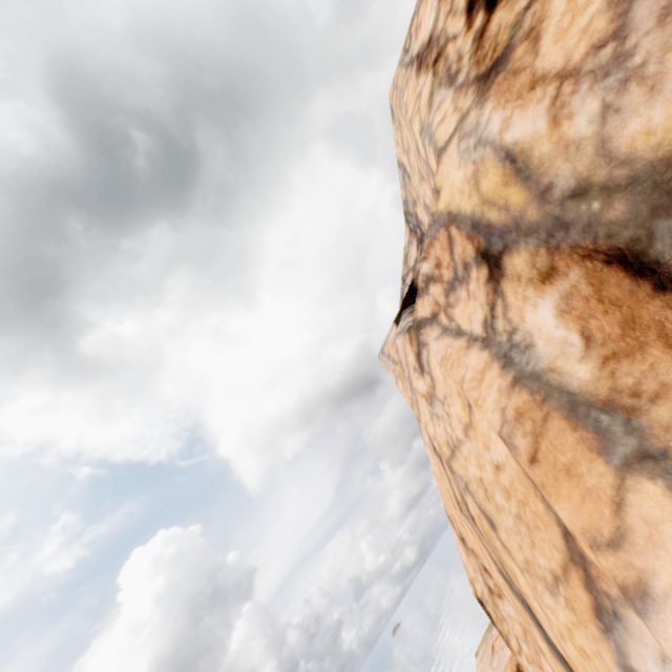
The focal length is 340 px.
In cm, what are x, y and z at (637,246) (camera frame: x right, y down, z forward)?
(154, -46, 172)

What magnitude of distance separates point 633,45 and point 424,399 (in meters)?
3.69

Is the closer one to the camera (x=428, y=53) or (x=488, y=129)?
(x=488, y=129)

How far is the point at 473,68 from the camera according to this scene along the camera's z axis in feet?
8.76

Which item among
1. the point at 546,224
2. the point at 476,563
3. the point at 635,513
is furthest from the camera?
the point at 476,563

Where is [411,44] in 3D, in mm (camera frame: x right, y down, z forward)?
(984, -3818, 4402)

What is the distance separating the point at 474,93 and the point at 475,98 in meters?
0.05

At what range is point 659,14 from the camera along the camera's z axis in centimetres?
143

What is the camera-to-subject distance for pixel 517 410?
98.1 inches

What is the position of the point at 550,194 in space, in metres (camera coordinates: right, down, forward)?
(1.33, -0.88, 2.09)

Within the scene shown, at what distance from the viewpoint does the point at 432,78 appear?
3.34 meters

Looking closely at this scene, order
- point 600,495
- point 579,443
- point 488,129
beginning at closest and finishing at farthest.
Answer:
point 600,495, point 579,443, point 488,129

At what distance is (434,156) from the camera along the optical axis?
3160mm

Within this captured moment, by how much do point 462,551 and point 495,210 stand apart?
8134 mm

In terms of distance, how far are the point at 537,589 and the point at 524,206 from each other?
3098 mm

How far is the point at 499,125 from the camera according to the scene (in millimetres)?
2297

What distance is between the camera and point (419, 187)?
17.8 feet

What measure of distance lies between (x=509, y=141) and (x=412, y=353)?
2.74 meters

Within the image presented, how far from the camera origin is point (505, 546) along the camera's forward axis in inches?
127

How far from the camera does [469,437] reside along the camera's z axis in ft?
11.1

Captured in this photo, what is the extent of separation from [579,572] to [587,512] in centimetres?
69

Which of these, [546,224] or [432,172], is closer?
[546,224]

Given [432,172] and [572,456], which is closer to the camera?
[572,456]
